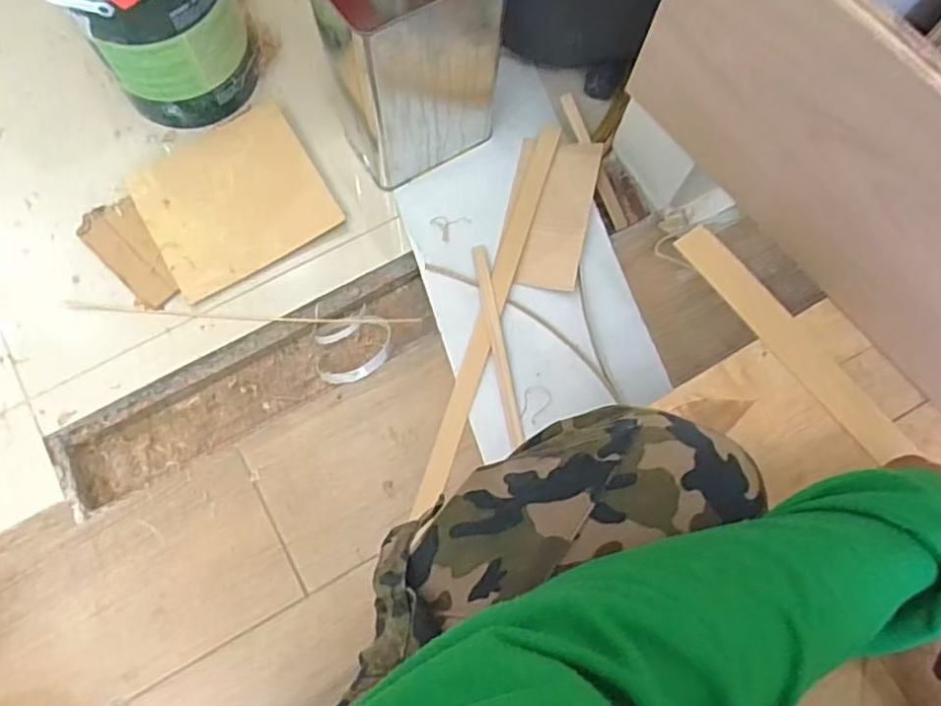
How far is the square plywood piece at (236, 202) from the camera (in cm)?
73.8
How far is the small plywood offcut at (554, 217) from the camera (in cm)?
73.4
